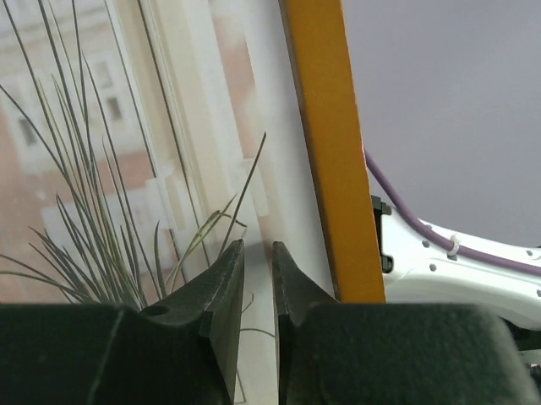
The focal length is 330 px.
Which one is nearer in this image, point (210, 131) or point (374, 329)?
point (374, 329)

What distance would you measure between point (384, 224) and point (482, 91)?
43.4cm

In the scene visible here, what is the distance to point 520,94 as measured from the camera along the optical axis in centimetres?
51.8

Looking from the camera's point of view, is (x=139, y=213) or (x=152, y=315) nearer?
(x=152, y=315)

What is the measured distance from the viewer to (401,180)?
0.662 meters

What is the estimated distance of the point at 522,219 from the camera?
23.48 inches

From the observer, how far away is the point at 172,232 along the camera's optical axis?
152 mm

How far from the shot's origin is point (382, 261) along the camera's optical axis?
23.9 cm

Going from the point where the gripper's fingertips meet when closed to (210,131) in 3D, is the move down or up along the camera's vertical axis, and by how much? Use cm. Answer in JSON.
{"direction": "up", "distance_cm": 5.1}

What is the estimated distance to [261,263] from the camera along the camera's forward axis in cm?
15.6

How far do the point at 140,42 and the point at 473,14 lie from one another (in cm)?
56.2

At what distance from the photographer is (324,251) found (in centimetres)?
15.5

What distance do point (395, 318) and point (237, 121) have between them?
121 millimetres

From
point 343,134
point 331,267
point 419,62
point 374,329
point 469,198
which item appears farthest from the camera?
point 469,198

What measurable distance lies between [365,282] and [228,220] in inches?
2.70

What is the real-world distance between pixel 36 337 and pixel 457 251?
0.919ft

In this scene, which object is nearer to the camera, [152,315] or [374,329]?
[374,329]

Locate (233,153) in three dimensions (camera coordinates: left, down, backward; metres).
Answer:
(0.017, -0.023, -0.144)

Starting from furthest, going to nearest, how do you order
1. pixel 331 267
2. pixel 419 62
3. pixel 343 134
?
pixel 419 62
pixel 331 267
pixel 343 134

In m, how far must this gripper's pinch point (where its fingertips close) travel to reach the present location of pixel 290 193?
0.029

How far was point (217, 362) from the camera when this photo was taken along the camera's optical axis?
79 mm

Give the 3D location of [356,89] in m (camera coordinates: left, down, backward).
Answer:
(-0.156, -0.221, -0.620)

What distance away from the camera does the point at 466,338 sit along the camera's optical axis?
1.28 inches

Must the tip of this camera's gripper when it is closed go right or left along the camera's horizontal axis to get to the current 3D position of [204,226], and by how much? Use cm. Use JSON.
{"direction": "left", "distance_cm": 2.5}

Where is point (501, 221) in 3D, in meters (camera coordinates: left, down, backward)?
(-0.428, 0.028, -0.615)

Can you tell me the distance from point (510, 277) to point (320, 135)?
8.84 inches

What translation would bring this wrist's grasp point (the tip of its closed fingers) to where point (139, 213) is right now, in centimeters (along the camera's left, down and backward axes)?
(5.4, -1.6, -0.1)
